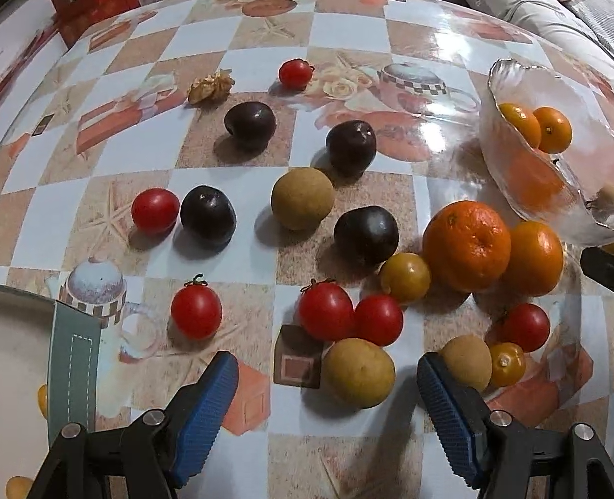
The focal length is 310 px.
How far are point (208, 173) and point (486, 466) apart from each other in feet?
0.564

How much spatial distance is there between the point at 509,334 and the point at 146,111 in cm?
25.4

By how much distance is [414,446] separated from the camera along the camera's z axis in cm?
10.4

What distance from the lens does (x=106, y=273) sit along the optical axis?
5.39 inches

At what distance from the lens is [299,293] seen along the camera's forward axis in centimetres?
13.1

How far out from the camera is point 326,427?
109 millimetres

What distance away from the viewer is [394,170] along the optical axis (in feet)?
0.513

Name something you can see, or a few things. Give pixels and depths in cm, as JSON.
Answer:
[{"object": "tan longan", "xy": [360, 372], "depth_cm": 9.7}]

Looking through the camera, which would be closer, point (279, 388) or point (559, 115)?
point (279, 388)

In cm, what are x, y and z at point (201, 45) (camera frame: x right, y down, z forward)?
(-9.3, -17.8, 21.3)

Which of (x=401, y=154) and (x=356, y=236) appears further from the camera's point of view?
(x=401, y=154)

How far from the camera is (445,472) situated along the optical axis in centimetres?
9.7

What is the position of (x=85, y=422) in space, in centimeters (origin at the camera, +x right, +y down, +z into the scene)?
(-10.6, 7.7, 9.9)

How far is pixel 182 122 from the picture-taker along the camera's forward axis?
0.574ft

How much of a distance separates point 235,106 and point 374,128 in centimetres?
8.0

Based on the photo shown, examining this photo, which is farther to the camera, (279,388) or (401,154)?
(401,154)

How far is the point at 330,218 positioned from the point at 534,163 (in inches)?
3.92

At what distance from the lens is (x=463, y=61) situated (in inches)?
7.99
